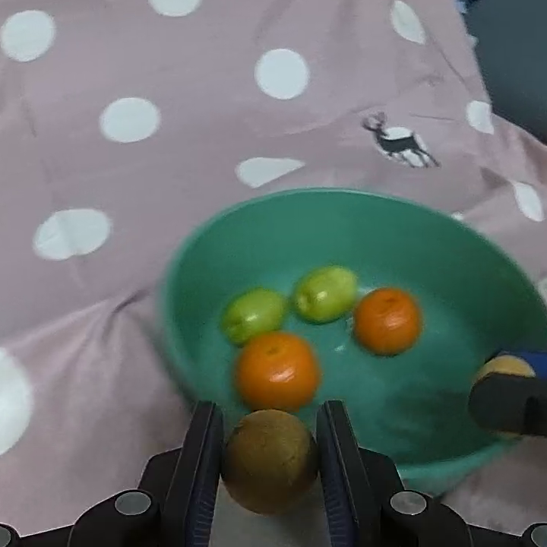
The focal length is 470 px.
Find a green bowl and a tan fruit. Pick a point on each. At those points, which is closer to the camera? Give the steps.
Green bowl: pixel (479, 304), depth ≈ 28.3 cm
Tan fruit: pixel (268, 472), depth ≈ 10.5 cm
Depths: 10.5 < 28.3
Closer: tan fruit
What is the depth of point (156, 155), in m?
0.471
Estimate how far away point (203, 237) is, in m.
0.260
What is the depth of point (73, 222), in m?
0.381
